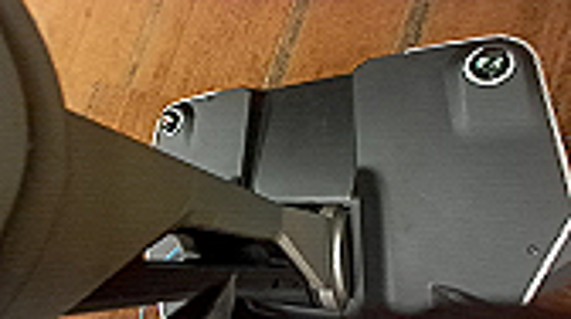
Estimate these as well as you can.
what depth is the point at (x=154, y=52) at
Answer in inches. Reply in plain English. Close to 44.5 inches.
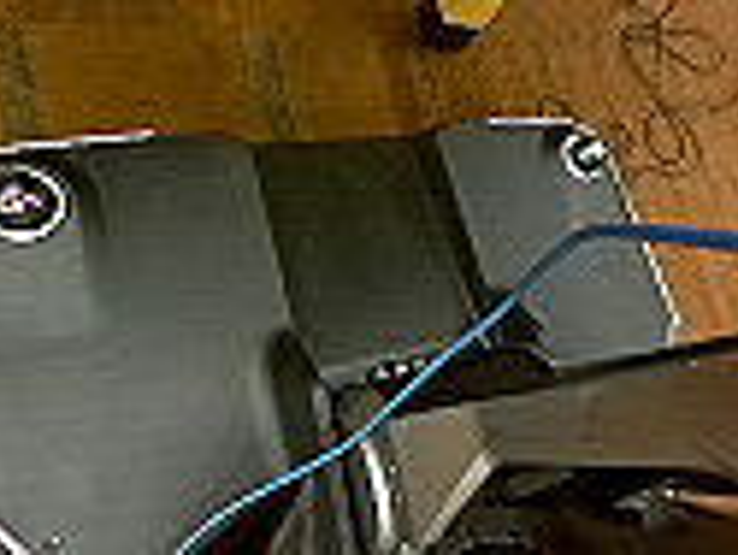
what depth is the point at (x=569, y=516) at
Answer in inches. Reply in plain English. Close to 8.8 inches.
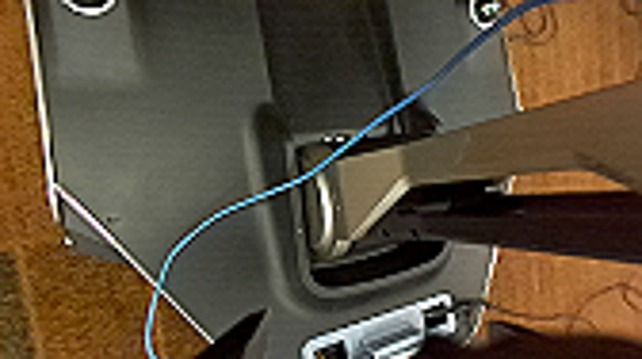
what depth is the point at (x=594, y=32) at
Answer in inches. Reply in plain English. Close to 45.3 inches.
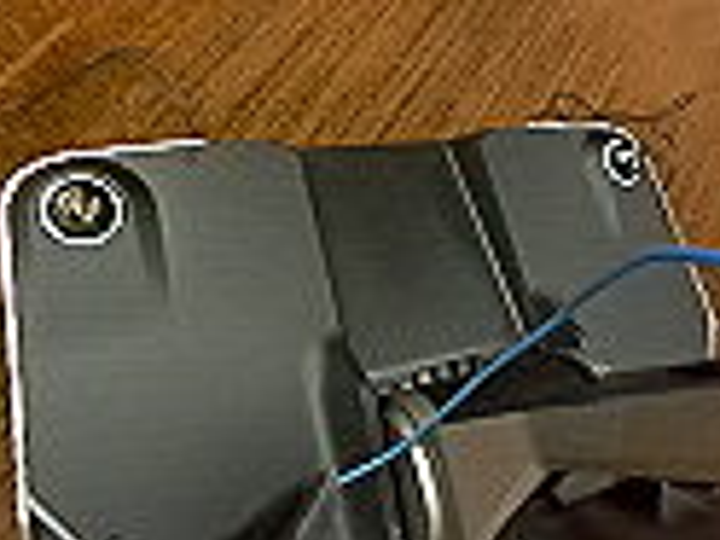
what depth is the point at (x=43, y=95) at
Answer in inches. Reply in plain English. Close to 28.7 inches.
